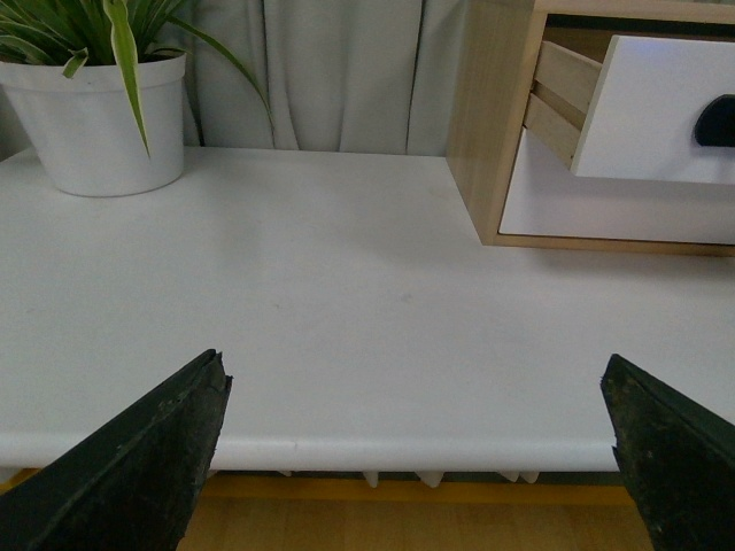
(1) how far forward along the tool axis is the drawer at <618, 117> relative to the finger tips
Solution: Still 0.197 m.
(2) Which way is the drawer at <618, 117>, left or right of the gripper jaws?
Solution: Right, no doubt.
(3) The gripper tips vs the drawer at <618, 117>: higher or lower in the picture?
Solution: In the picture, the gripper tips appear lower than the drawer at <618, 117>.
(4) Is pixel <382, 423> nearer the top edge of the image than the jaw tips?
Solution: No.
